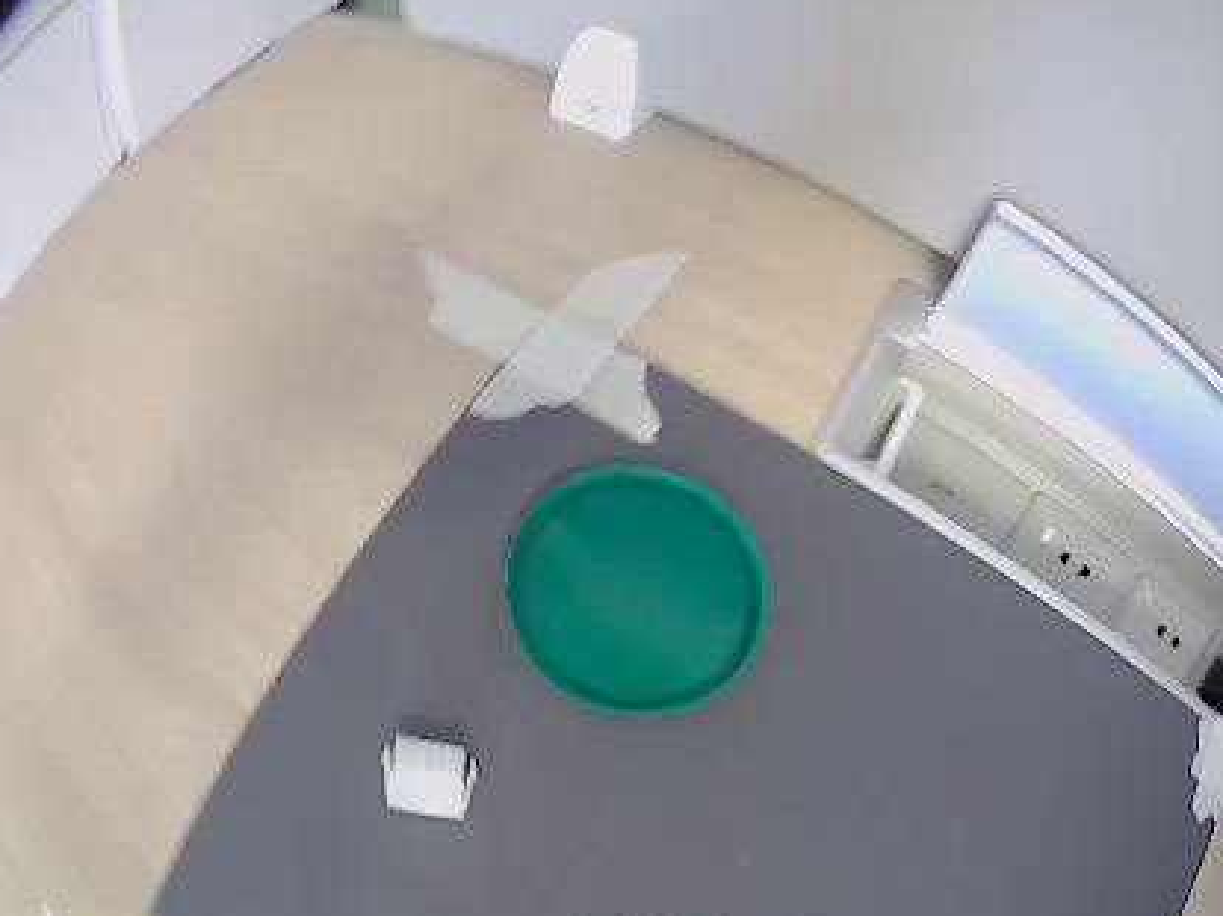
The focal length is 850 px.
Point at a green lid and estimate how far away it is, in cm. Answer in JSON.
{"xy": [639, 574], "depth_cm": 28.3}
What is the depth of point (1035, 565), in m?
0.418
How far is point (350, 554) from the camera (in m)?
0.272
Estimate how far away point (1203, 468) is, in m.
0.322
